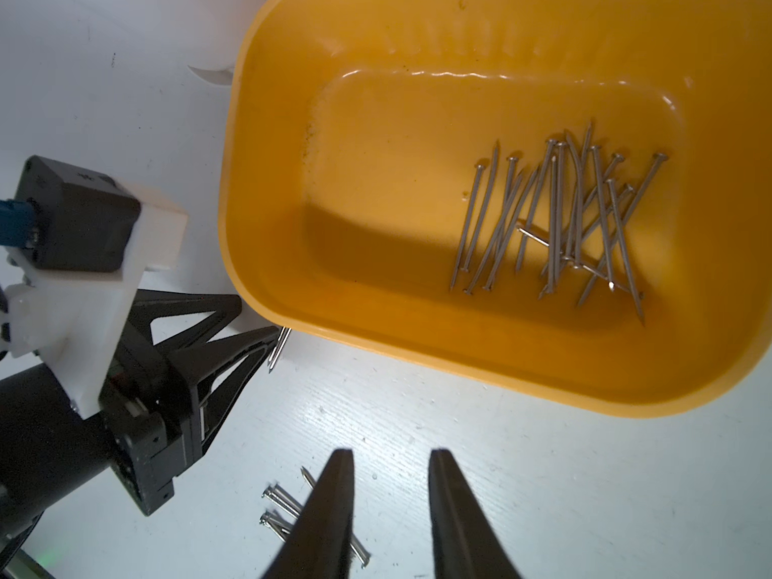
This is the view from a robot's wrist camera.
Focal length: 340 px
Which way is the nail at pixel <480, 169> from the gripper, left or right?
Answer:
right
If I'm looking through this camera, how far away is the nail at pixel <480, 169>? In mm, please.
Answer:
201
